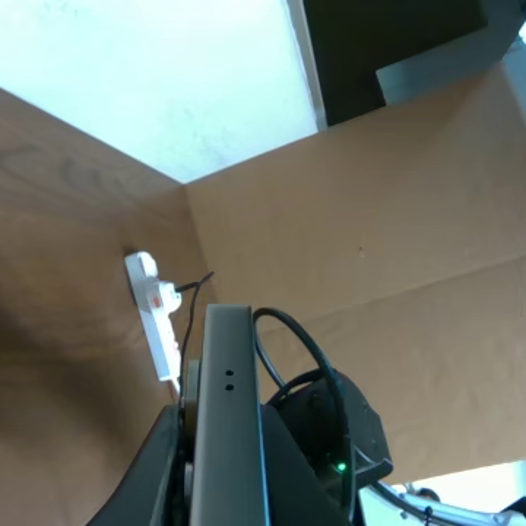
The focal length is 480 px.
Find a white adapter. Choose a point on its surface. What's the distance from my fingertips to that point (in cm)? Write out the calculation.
Where the fingertips would meet: pixel (229, 431), depth ≈ 9.5 cm
White adapter: pixel (158, 298), depth ≈ 73.5 cm
Forward = object depth - fingertip depth = 73.5 - 9.5 = 64.0 cm
Right of the fingertips ≈ -11.6 cm
Down from the fingertips ≈ 2.1 cm
Total distance = √(forward² + right² + down²) = √(64.0² + (-11.6)² + 2.1²) = 65.1 cm
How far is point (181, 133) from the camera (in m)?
0.905
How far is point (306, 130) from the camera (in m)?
1.078
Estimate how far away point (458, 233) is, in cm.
100.8
